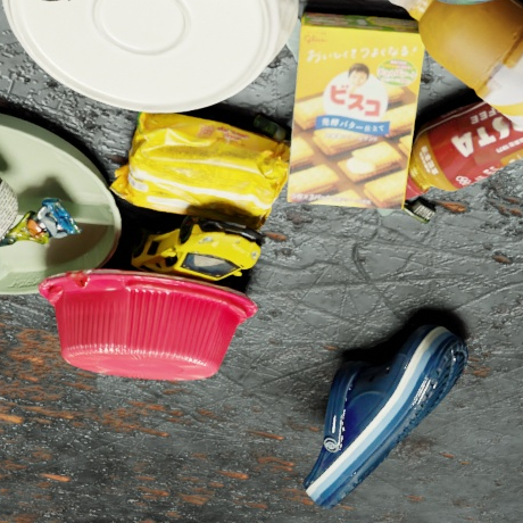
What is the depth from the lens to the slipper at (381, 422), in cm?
104.3
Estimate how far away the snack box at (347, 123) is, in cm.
74.9
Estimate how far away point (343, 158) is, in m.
0.838
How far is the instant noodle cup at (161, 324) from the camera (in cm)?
91.1
